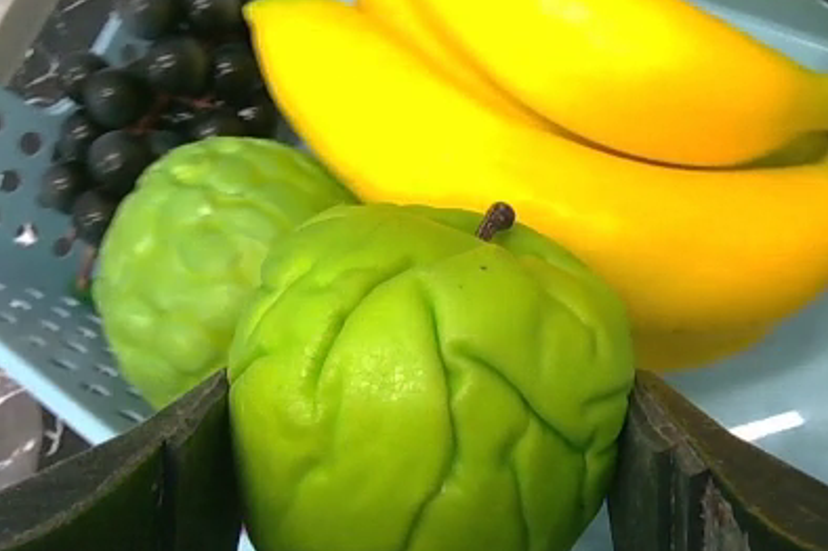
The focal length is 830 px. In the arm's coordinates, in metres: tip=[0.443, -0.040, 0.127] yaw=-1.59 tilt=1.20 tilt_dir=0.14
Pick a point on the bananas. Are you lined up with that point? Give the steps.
Bananas: pixel (585, 55)
Spot straight below the gripper: (435, 384)
Error right in the image: about 0.029 m
Error up in the image: about 0.065 m
Image right, in the arm's axes = (cos(yaw), sin(yaw)) = (cos(-1.59), sin(-1.59)) = (-0.019, -1.000)
Image up, in the arm's axes = (-sin(yaw), cos(yaw)) = (1.000, -0.019)
Move = error right * image right + error up * image up = 0.029 * (-0.019, -1.000) + 0.065 * (1.000, -0.019) = (0.064, -0.030) m
New position = tip + move = (0.443, -0.040) + (0.064, -0.030) = (0.507, -0.070) m
Distance to move = sqrt(0.064^2 + (-0.030)^2) = 0.071 m
Lined up (within 0.02 m)? 0.071 >= 0.02, so no
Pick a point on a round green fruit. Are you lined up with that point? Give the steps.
Round green fruit: pixel (440, 371)
Spot straight below the gripper: (435, 384)
Error right in the image: about 0.015 m
Error up in the image: about -0.005 m
Image right, in the arm's axes = (cos(yaw), sin(yaw)) = (cos(-1.59), sin(-1.59)) = (-0.019, -1.000)
Image up, in the arm's axes = (-sin(yaw), cos(yaw)) = (1.000, -0.019)
Move = error right * image right + error up * image up = 0.015 * (-0.019, -1.000) + (-0.005) * (1.000, -0.019) = (-0.005, -0.015) m
New position = tip + move = (0.443, -0.040) + (-0.005, -0.015) = (0.438, -0.055) m
Distance to move = sqrt((-0.005)^2 + (-0.015)^2) = 0.016 m
Lined up (within 0.02 m)? 0.016 < 0.02, so yes
